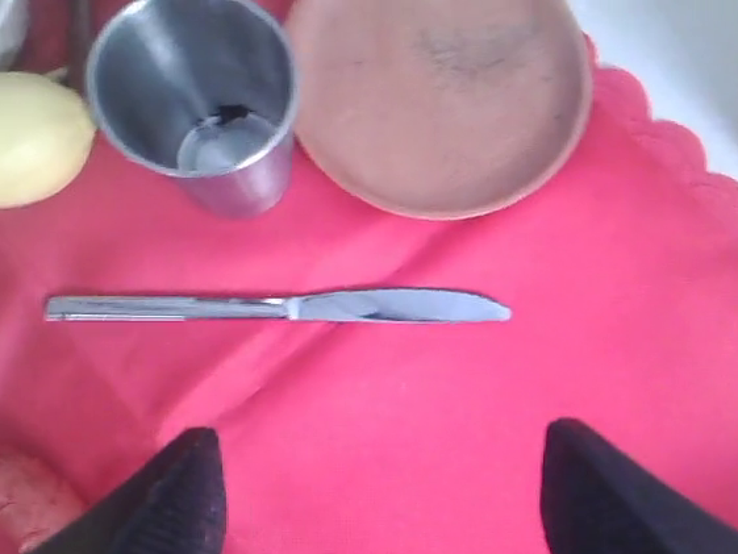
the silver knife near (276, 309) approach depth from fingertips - 18.2 centimeters
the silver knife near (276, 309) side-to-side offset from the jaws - left: 4.5 centimeters
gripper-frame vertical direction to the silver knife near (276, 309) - down
